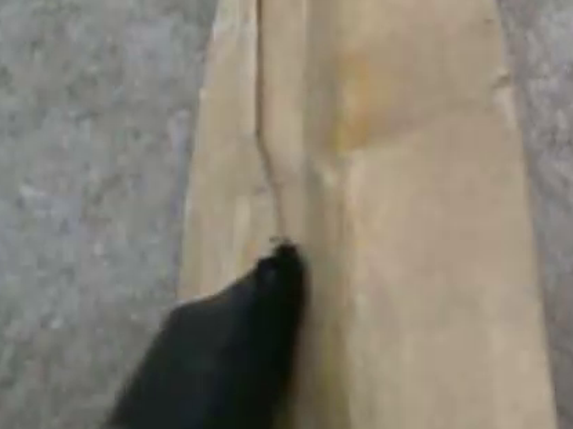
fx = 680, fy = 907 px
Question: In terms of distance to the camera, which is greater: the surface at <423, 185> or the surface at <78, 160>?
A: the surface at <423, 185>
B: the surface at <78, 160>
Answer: B

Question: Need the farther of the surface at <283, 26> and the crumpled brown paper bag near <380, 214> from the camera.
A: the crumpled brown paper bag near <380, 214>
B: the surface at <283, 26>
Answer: B

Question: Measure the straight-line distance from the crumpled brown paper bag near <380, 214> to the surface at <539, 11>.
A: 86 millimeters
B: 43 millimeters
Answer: A

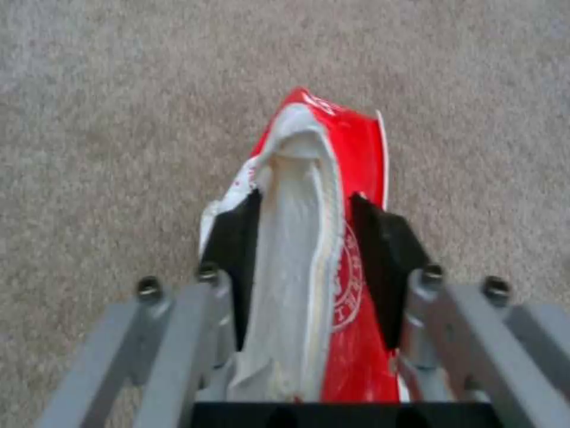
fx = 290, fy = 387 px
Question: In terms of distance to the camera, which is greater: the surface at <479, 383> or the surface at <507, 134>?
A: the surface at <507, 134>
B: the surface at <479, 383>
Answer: A

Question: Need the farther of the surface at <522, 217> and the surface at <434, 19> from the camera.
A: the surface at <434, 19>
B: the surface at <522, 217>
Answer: A

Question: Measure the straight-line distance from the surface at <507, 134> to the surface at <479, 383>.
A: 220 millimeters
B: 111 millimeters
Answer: A

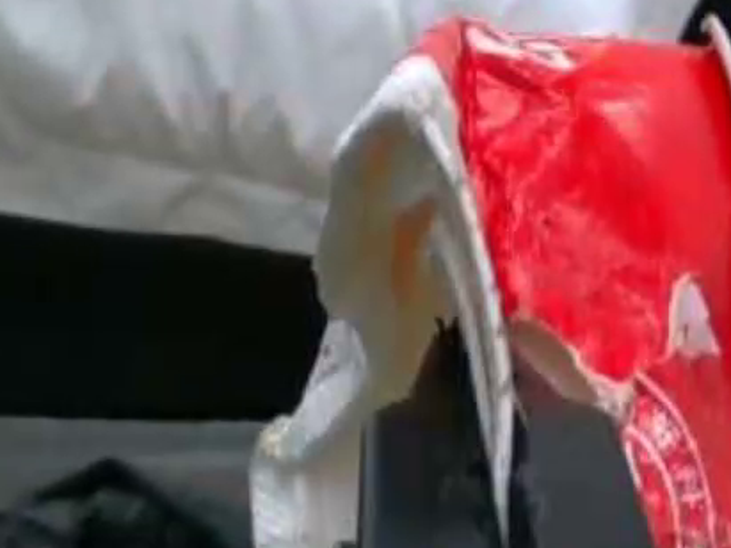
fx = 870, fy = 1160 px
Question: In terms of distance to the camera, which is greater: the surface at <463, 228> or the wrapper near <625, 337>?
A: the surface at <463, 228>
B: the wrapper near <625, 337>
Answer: B

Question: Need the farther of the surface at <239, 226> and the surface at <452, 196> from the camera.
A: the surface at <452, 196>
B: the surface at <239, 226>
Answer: B

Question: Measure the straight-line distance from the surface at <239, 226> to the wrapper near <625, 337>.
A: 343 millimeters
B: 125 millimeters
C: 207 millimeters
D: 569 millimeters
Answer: D

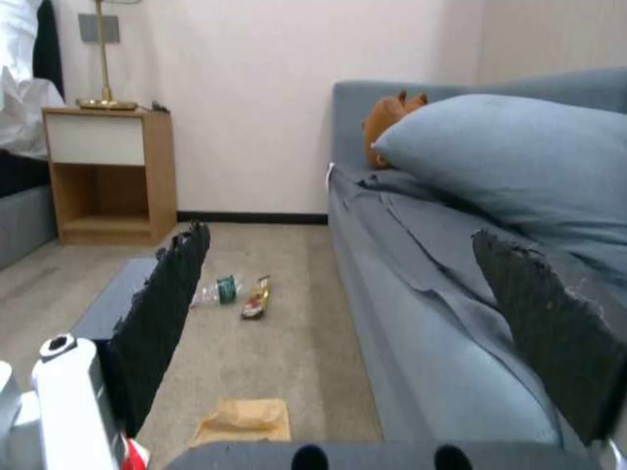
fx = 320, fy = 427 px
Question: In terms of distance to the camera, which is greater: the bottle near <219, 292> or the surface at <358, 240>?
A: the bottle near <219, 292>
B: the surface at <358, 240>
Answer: A

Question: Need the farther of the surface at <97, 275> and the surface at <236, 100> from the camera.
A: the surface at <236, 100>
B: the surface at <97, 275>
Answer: A

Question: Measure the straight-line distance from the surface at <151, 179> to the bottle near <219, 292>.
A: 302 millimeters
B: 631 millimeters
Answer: B

